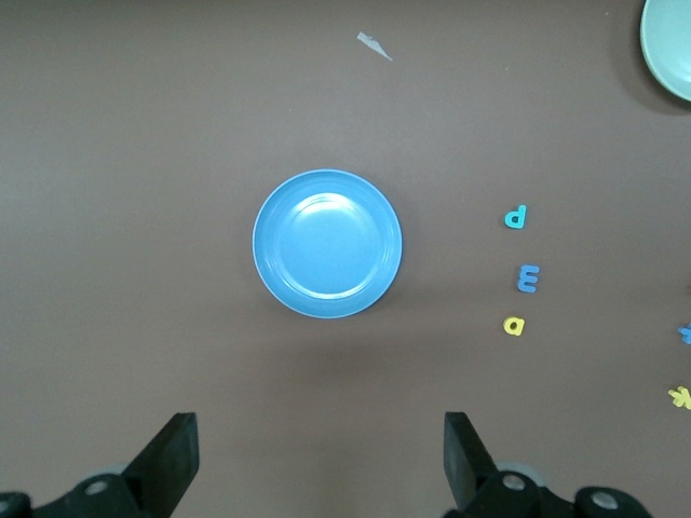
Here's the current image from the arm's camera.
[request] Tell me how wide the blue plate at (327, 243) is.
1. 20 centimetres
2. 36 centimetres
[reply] 1. 20 centimetres
